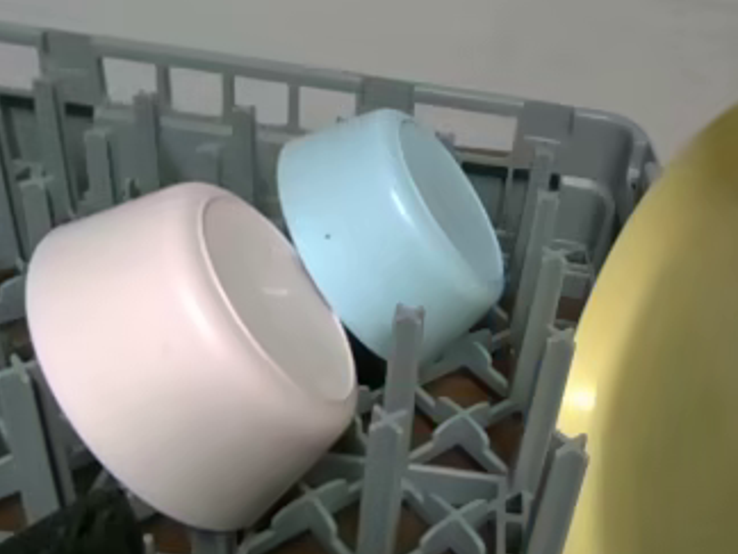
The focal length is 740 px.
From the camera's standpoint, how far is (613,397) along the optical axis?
0.28 m

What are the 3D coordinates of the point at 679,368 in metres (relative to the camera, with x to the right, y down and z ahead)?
(0.108, 0.032, 0.247)

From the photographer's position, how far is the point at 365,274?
0.28 meters

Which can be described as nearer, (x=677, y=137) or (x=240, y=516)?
(x=240, y=516)

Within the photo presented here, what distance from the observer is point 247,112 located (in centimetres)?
43.5

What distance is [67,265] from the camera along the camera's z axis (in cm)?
22.2

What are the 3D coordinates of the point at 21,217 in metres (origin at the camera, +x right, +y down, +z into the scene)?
(-0.181, -0.031, 0.413)

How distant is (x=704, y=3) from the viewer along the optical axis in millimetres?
536

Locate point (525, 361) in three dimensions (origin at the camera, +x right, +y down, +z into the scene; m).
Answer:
(0.069, 0.037, 0.322)

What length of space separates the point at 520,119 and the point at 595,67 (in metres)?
0.18

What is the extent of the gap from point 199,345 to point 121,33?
0.45m

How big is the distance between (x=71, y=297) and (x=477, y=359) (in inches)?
7.64

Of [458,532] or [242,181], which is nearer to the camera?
[458,532]

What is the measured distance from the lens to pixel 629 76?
57.0 centimetres

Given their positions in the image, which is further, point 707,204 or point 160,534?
point 160,534

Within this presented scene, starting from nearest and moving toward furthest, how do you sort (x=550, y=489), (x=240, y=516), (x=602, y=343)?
(x=550, y=489) → (x=240, y=516) → (x=602, y=343)

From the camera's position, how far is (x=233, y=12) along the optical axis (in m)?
0.57

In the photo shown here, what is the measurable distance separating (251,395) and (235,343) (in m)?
0.02

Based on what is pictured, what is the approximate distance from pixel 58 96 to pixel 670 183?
350 mm

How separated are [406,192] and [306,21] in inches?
12.97

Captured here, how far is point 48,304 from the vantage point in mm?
213

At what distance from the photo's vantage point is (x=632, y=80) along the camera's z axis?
1.876 feet

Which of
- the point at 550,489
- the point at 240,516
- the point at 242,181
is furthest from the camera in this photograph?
the point at 242,181
